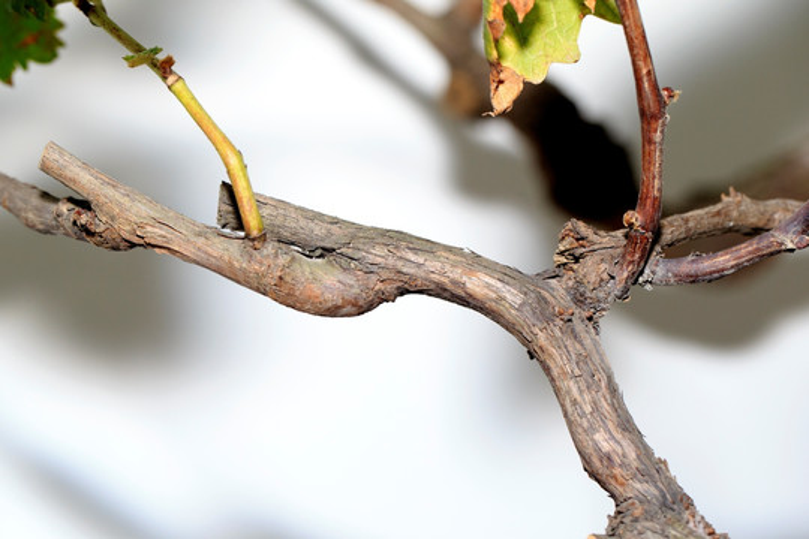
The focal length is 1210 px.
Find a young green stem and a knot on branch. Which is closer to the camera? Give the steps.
Young green stem: pixel (223, 154), depth ≈ 41.7 cm
Knot on branch: pixel (589, 264), depth ≈ 46.0 cm
Compare the depths: 41.7 < 46.0
Closer: young green stem
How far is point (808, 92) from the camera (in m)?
0.612
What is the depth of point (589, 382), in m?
0.436
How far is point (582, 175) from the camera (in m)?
0.612
